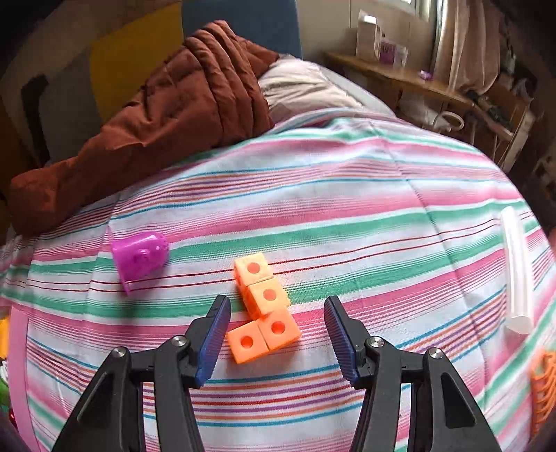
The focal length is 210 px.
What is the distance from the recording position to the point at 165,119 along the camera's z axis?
0.674 ft

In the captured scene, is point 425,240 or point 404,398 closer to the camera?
point 404,398

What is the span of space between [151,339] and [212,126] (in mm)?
229

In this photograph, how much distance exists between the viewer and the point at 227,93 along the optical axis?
0.22m

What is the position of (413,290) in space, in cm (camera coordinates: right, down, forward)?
(10.4, 3.6, 13.5)

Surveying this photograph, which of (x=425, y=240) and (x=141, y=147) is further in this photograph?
(x=141, y=147)

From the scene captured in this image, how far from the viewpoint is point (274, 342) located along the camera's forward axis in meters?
0.11

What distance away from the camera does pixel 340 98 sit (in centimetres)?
28.7

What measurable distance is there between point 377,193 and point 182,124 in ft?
0.73

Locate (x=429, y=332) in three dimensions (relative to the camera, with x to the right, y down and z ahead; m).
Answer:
(0.112, 0.065, 0.116)

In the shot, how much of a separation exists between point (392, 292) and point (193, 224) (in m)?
0.17

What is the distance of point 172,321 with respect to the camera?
5.23 inches

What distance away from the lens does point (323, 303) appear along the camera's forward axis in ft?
0.45

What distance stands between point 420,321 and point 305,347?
0.09m

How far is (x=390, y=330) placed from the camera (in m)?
0.12

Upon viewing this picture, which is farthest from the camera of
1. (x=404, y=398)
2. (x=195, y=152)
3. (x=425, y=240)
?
(x=195, y=152)

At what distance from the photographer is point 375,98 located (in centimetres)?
35.6

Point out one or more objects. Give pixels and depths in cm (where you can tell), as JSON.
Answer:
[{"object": "clear tube", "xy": [517, 268]}, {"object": "striped bedspread", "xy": [348, 195], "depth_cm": 18.5}, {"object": "magenta cup", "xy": [141, 259], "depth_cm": 13.1}]
